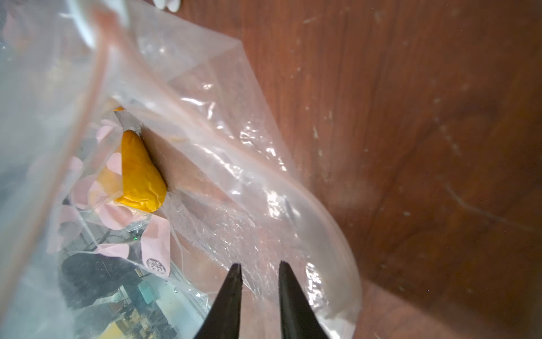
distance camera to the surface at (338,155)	74 millimeters
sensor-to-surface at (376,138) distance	63 millimeters
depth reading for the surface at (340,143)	71 millimeters
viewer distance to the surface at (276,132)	88 millimeters
